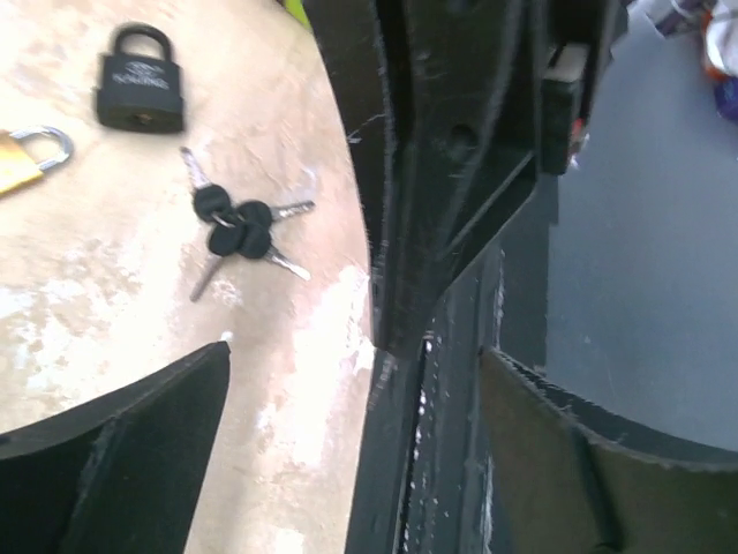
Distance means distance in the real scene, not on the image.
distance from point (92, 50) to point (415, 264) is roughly 34.4cm
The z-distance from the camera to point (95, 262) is 29.2cm.
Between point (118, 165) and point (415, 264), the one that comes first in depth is point (415, 264).
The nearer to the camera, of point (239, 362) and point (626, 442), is point (626, 442).
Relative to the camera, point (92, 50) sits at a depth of 33.2cm.
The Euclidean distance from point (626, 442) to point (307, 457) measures 26.5cm.
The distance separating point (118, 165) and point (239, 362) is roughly 16.4cm.
